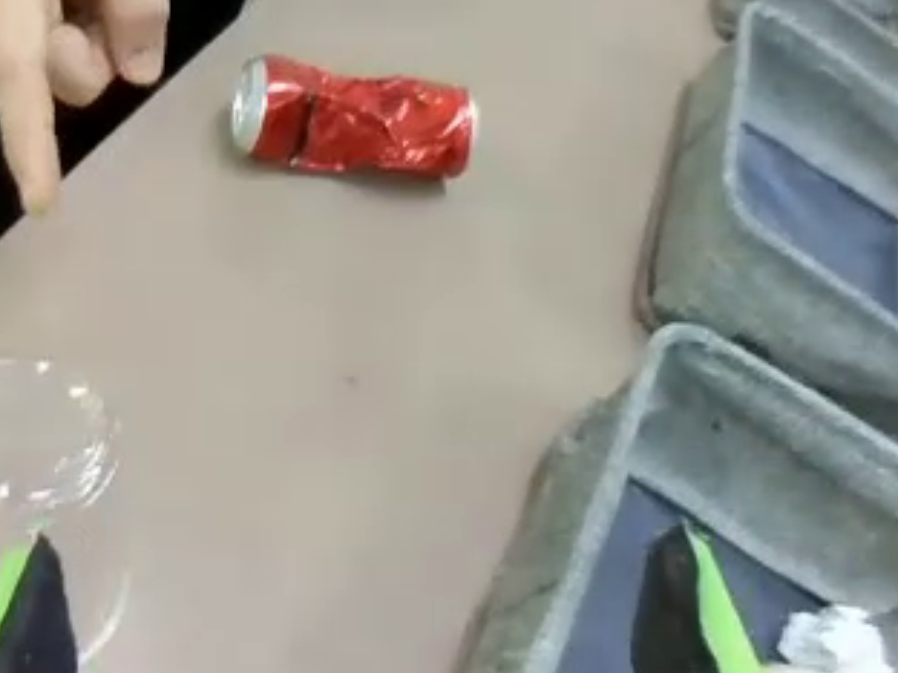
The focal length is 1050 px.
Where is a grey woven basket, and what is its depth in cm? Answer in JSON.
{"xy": [807, 496], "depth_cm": 47.3}
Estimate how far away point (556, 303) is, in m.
0.545
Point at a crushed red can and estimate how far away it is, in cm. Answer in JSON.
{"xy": [306, 116], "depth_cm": 52.8}
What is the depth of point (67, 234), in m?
0.487
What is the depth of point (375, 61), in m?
0.634
